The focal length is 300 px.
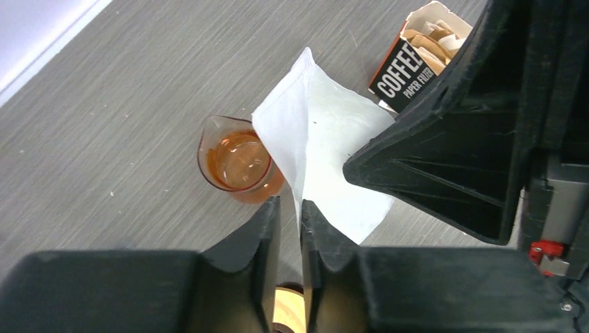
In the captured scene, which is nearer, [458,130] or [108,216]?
[458,130]

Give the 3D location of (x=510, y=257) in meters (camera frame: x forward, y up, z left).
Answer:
(0.035, -0.010, -0.025)

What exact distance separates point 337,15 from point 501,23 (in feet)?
1.38

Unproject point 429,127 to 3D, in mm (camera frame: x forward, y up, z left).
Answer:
(110, 15, -50)

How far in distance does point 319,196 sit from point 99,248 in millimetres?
380

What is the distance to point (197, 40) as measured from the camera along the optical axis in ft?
1.45

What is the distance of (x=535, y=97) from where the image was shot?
7.5cm

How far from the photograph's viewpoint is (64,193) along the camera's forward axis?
0.41 meters

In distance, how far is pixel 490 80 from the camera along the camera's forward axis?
8.4 centimetres

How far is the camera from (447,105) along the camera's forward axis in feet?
0.31

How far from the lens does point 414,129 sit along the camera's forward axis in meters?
0.11

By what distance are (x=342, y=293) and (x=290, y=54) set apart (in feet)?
1.42

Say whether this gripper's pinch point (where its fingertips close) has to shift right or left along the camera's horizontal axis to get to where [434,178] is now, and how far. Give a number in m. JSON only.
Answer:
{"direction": "right", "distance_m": 0.062}

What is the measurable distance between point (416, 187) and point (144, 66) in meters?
0.43

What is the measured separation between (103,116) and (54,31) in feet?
0.49

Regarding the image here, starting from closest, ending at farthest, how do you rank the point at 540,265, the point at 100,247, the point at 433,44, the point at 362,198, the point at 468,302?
the point at 468,302, the point at 540,265, the point at 362,198, the point at 433,44, the point at 100,247

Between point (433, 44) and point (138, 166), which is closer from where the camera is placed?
point (433, 44)

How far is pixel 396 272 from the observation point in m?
0.03

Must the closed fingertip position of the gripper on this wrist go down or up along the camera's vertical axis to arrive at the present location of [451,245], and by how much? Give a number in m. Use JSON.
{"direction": "down", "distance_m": 0.085}

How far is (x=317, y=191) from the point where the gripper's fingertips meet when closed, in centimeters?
1.7

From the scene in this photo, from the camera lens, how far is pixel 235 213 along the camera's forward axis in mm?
407

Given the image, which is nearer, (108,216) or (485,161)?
(485,161)

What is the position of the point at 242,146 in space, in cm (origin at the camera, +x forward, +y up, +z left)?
(40.5, 3.0, 7.0)

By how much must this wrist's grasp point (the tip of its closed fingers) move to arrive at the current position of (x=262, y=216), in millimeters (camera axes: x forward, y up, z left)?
(-33, -1, 10)

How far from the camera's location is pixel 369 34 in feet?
1.44

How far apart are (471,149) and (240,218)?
1.102ft

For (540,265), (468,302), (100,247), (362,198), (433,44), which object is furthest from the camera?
(100,247)
